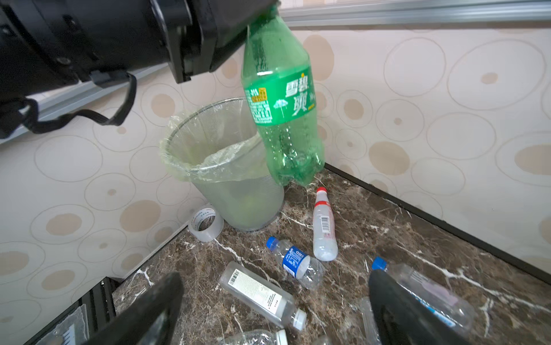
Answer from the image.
Input: Which way, up or down in the image, would the green-labelled bottle @ x=276, y=76 have to slide to end up at the tape roll?
[a] up [b] down
Output: [b]
Input: Which horizontal direction in the frame leads the tape roll to the white-label bottle @ x=326, y=249?
[a] right [b] left
Output: [a]
Input: With respect to the tape roll, where is the green-labelled bottle @ x=276, y=76 in depth from the camera: closer or farther?
[a] farther [b] closer
Output: [b]
Input: Quick one: in the image, is the white-label bottle @ x=326, y=249 down or up from the green-labelled bottle @ x=276, y=76?
[a] down [b] up
Output: [a]
Input: Measured from the camera, is the green-labelled bottle @ x=276, y=76 farther or closer than the white-label bottle @ x=326, y=249?
[a] farther [b] closer
Output: [b]
